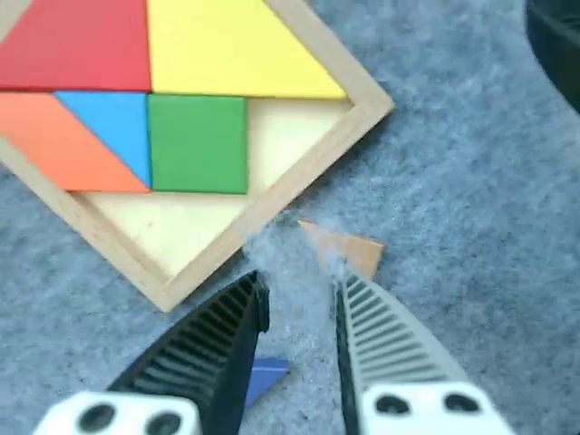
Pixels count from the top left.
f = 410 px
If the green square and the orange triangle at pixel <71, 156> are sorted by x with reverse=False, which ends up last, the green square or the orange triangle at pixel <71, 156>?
The green square

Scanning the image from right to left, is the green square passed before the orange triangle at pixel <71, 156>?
Yes

